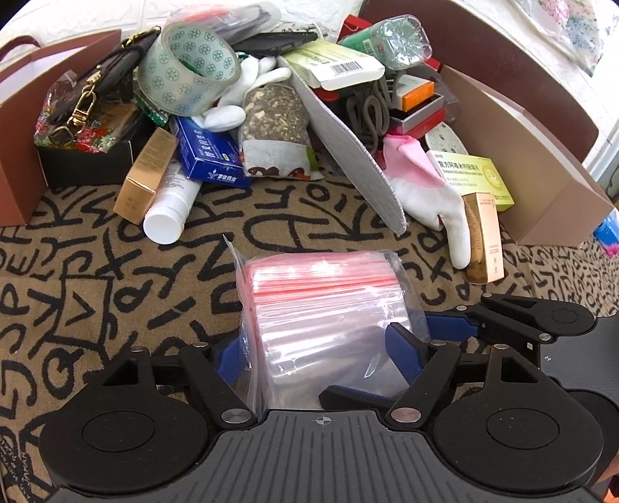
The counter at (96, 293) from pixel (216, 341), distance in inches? about 3 inches
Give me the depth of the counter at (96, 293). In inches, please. about 6 inches
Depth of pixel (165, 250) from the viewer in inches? about 7 inches
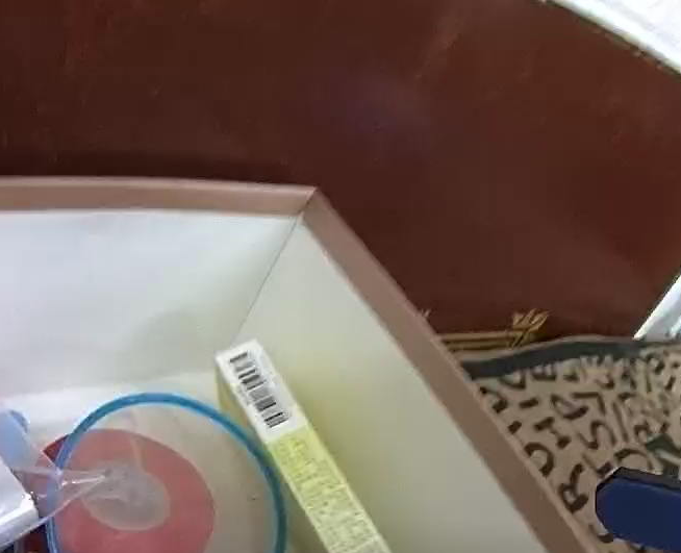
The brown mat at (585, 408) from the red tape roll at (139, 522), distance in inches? about 14 inches
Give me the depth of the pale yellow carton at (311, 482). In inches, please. about 11 inches
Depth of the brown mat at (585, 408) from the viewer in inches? about 21 inches
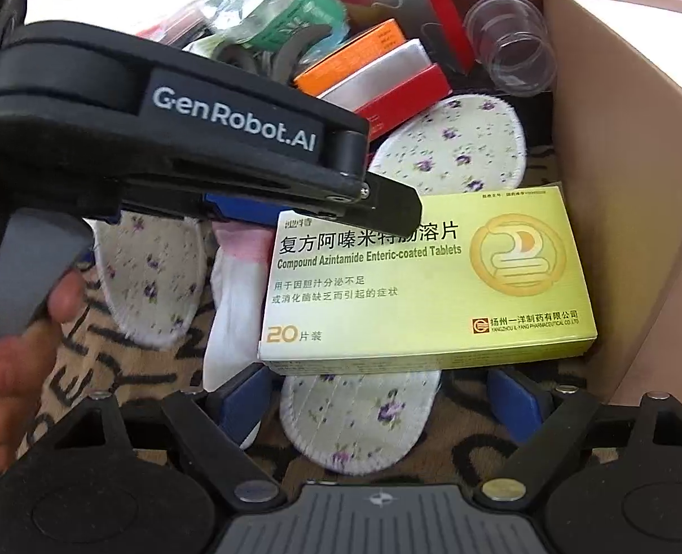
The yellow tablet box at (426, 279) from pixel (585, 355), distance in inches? about 3 inches
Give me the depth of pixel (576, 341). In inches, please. about 5 inches
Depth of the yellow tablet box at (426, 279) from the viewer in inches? about 6 inches
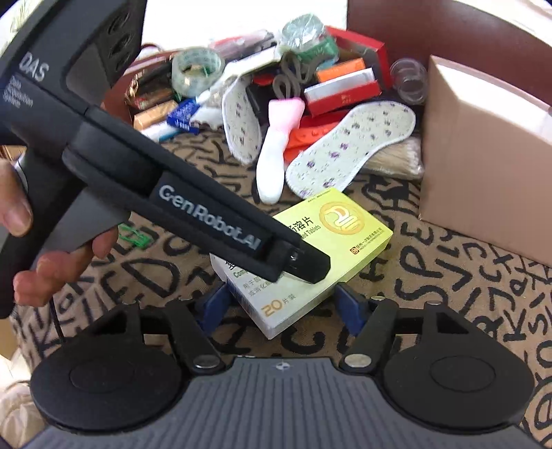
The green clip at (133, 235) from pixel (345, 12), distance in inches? about 20 inches
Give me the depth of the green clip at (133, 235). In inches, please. about 8 inches
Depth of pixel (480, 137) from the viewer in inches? about 5 inches
